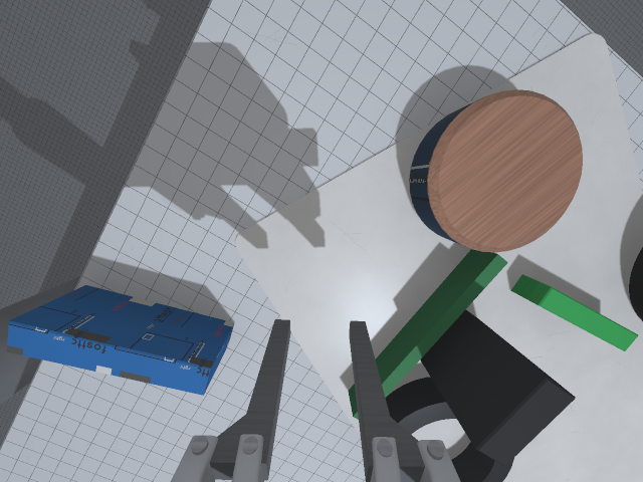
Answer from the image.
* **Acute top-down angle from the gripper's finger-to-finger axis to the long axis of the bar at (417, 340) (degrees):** 54
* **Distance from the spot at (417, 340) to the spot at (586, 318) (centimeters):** 11.1
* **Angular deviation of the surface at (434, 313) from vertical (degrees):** 0
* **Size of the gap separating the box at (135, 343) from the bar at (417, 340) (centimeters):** 9.8
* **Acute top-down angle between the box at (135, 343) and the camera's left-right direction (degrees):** 18
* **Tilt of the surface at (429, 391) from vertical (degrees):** 0
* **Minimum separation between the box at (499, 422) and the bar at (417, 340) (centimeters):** 1.1
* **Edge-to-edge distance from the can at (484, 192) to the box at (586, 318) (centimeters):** 3.9
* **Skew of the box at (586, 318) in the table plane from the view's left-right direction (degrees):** 28
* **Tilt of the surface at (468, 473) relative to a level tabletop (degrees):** 90
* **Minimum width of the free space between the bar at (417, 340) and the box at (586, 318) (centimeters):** 3.4
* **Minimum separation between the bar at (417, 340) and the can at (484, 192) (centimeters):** 0.4
